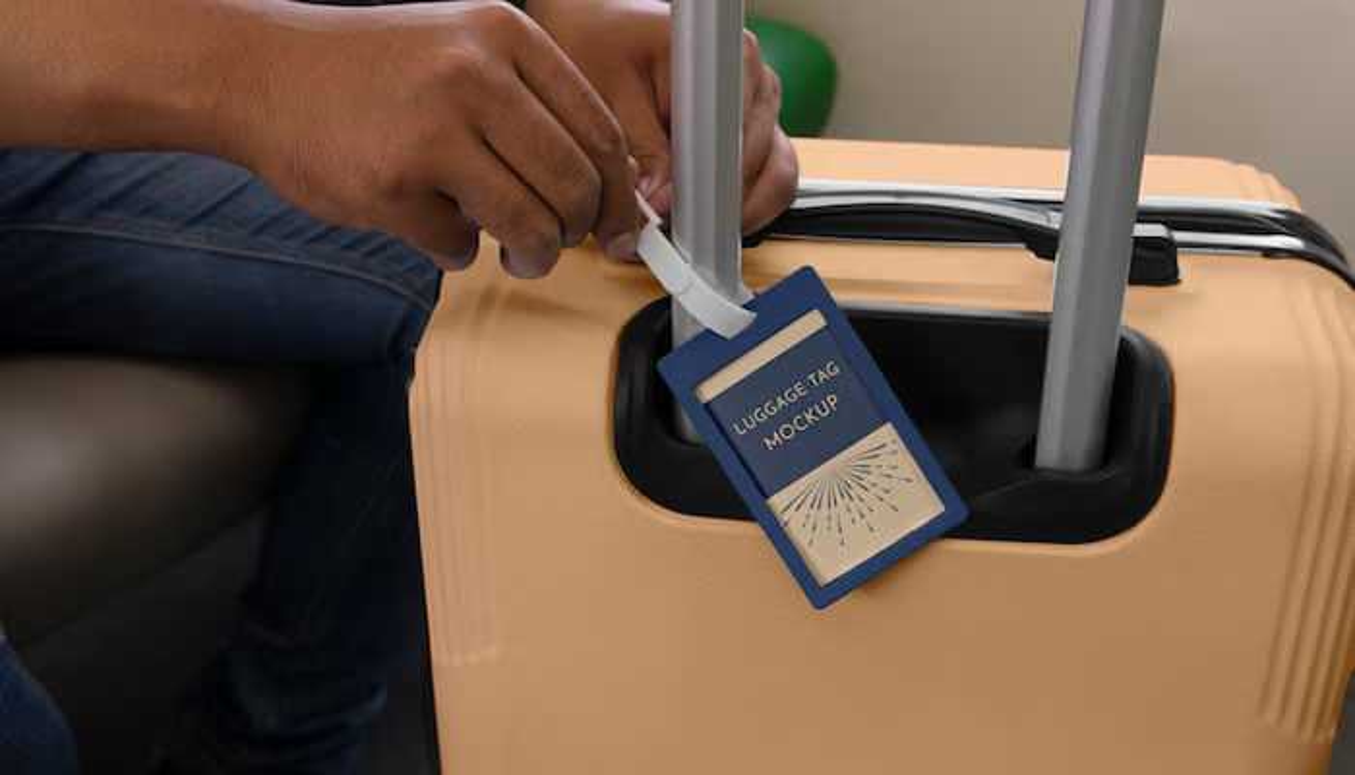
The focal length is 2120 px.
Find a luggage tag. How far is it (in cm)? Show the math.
Location: (802, 427)
Edge pixels: (643, 202), (899, 558)
Span in pixels = √((899 − 643)² + (558 − 202)²) = 438 px
Actual span ≈ 10.5 cm
Depth = focal length × actual span ÷ span in pixels = 2120 × 10.5 ÷ 438 = 50.8 cm
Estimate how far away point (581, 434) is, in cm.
51.7
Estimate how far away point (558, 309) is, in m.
0.536
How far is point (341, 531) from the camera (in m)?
0.740
